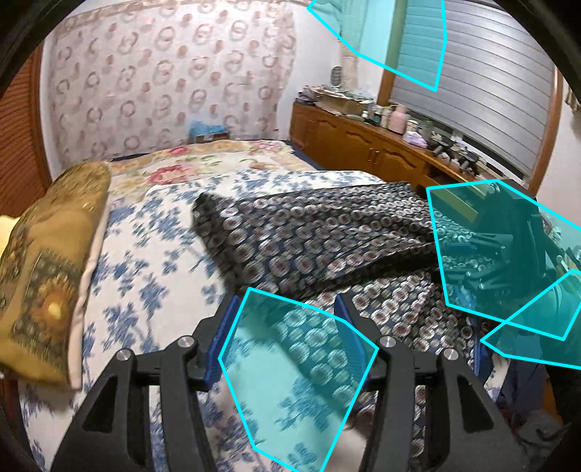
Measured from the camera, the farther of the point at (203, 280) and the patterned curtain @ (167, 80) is the patterned curtain @ (167, 80).
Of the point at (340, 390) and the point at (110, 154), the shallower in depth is the point at (340, 390).
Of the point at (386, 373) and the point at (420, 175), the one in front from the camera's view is the point at (386, 373).
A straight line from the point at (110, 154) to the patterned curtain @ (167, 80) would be 31.0 in long.
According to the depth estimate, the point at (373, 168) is 55.8 in from the camera.
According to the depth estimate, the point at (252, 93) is 66.7 in from the camera.
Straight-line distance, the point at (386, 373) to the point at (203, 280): 7.3 in.
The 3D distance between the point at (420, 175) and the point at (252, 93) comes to 62.0 in.
